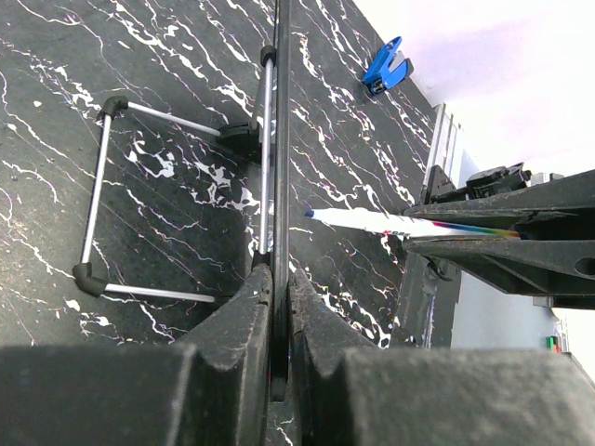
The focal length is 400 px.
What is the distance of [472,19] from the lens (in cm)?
68.6

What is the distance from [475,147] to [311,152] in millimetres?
532

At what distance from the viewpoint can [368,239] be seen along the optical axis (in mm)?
506

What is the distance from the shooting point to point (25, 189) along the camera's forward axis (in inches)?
10.20

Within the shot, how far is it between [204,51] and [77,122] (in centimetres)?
16.8

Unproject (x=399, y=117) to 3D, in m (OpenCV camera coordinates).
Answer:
(0.168, -0.175, 0.671)

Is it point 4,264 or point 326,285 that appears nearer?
point 4,264

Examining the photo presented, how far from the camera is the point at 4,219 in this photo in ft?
0.806

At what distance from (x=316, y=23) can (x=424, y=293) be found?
0.413 m

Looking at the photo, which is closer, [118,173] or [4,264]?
[4,264]

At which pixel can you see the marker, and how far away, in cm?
(382, 222), 20.1 cm

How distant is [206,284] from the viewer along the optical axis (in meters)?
0.331

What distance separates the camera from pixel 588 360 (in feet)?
3.061

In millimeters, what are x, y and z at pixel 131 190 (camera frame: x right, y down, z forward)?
(-130, -26, 310)

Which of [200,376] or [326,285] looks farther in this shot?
[326,285]

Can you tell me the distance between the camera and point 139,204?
0.311 m

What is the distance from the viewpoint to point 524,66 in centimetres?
71.5

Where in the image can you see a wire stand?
(99, 186)

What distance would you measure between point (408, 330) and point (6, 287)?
427 mm
